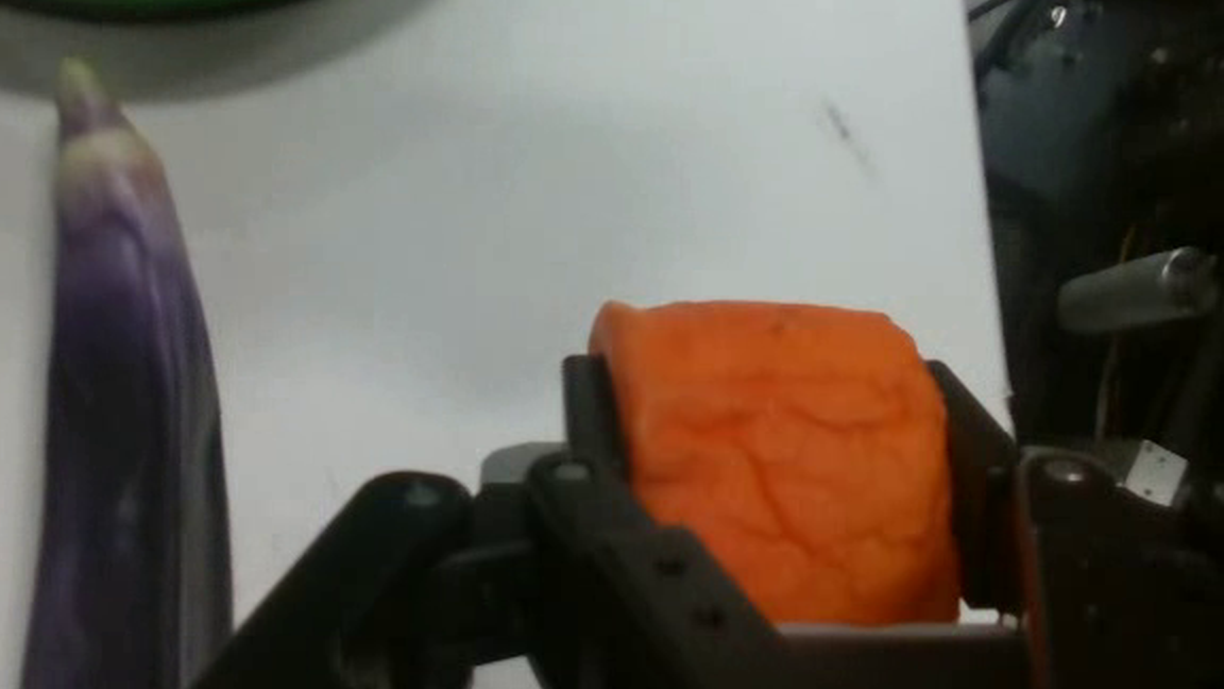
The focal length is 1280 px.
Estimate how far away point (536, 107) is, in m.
0.30
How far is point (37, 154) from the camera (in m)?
0.29
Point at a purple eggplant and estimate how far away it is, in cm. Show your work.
Pixel: (126, 385)
Edges: (47, 383), (218, 394)
Apparent size = √((218 − 47)² + (394 − 383)²) = 171 px
Actual size ≈ 3.5 cm
Distance = focal length × actual size / apparent size = 1280 × 3.5 / 171 = 26.2 cm
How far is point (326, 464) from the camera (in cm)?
28.3
